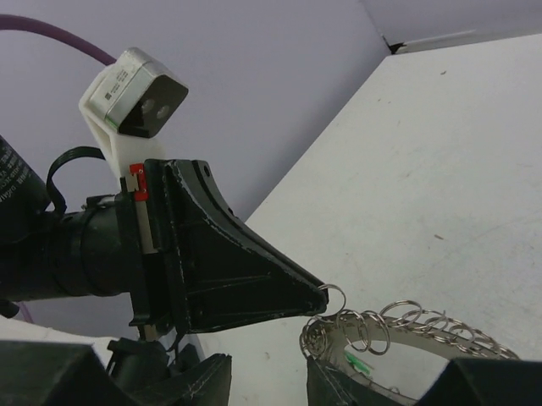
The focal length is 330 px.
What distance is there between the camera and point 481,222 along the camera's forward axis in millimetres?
351

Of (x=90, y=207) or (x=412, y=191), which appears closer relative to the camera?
(x=90, y=207)

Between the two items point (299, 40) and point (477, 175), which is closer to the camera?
point (477, 175)

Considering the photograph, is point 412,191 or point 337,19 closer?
point 412,191

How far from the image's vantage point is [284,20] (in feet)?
2.216

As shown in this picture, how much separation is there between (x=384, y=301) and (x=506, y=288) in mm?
118

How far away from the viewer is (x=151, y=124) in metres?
0.190

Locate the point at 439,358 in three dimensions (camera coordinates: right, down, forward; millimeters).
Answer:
(157, 144, 303)

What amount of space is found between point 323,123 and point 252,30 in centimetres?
25.7

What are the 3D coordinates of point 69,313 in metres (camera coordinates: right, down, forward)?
(-0.412, 0.231, 0.682)

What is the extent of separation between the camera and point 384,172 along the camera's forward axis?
0.498 metres

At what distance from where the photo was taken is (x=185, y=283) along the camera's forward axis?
0.180 metres

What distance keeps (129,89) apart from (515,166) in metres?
0.393

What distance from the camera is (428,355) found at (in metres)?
0.311

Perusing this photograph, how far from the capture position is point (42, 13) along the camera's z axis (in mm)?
519

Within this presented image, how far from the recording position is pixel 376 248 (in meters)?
0.426

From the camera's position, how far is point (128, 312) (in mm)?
732

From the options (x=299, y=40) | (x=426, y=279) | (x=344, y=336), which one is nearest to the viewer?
(x=344, y=336)

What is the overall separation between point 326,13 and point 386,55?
19.2cm

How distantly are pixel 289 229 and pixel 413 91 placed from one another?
12.49 inches

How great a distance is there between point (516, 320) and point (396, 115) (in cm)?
37.0

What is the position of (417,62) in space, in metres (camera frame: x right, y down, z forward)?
(0.273, -0.259, 0.611)

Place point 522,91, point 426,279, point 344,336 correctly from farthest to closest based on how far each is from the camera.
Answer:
point 522,91 → point 426,279 → point 344,336
